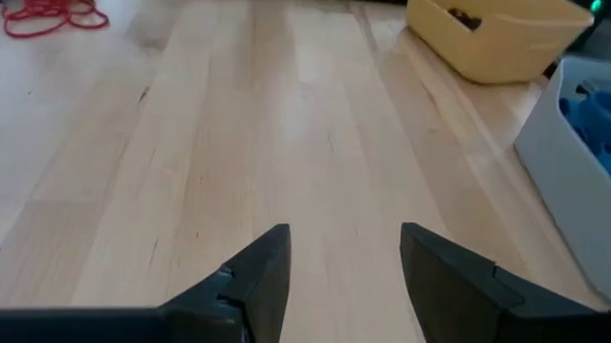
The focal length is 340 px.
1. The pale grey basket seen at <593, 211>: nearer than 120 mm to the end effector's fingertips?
no
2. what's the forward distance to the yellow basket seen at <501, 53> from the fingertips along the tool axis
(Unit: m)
0.297 m
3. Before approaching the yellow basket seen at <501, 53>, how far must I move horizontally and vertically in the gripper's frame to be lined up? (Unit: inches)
7.7 in right, 2.5 in up
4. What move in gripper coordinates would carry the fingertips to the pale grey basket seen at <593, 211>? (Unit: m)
0.183 m right, 0.040 m down, 0.113 m forward
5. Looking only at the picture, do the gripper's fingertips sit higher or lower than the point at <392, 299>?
higher
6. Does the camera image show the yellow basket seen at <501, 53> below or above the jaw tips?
above
